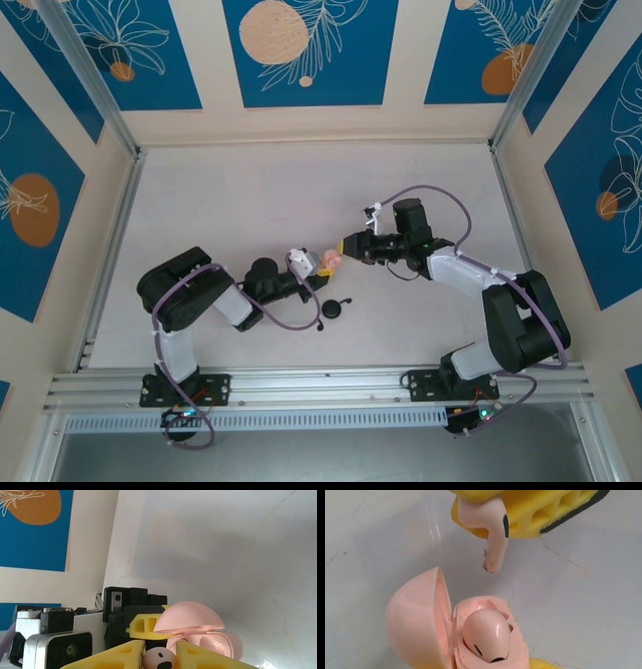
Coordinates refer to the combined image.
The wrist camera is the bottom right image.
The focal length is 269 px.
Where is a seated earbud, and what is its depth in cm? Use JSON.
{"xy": [487, 640], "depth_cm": 6.9}
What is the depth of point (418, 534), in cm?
35.3
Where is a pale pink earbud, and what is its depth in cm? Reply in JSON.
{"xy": [493, 539], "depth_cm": 8.2}
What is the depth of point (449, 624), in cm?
8.0
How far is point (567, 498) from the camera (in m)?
0.101
